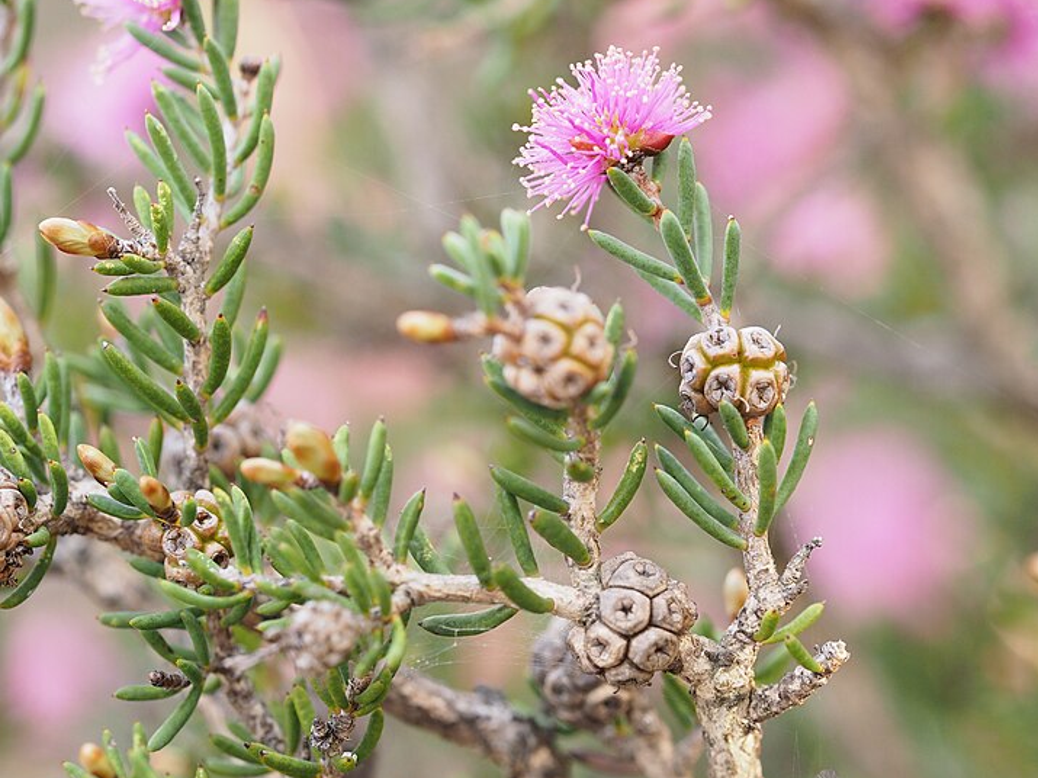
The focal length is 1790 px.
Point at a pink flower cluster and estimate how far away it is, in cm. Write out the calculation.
Location: (601, 125)
Endpoints: (521, 182), (680, 70)
Span in pixels = √((680 - 521)² + (182 - 70)²) = 194 px
Real span ≈ 1.5 cm
Distance from the camera = focal length · real span / span in pixels = 1790 · 1.5 / 194 = 13.8 cm
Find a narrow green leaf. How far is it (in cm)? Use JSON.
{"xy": [799, 456], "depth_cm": 13.8}
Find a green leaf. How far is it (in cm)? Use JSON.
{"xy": [214, 141], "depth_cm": 14.4}
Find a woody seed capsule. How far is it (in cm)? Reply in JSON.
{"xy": [553, 347], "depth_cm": 12.6}
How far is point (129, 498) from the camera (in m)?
0.137
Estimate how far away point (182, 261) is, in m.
0.143
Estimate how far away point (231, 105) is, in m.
0.150
